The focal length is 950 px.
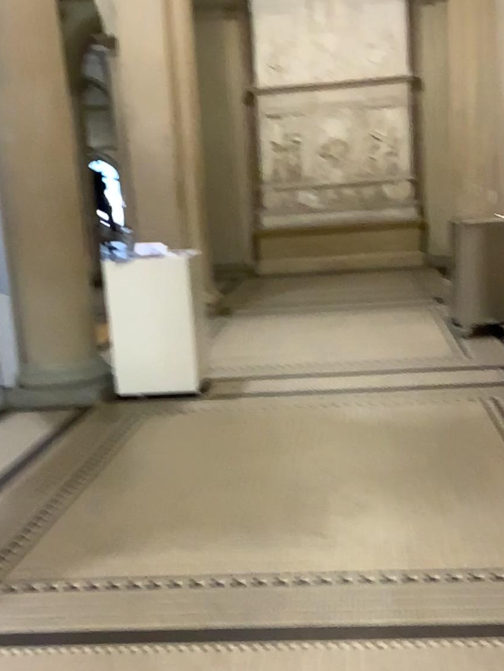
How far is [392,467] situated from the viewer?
183 inches

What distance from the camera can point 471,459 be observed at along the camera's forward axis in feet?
15.5

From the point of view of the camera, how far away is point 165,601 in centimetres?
339

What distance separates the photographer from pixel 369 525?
3980 millimetres

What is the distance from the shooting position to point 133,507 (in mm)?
4403

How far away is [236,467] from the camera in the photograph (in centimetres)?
482

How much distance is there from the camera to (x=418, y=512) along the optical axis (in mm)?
4086

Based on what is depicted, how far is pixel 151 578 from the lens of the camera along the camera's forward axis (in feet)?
11.8
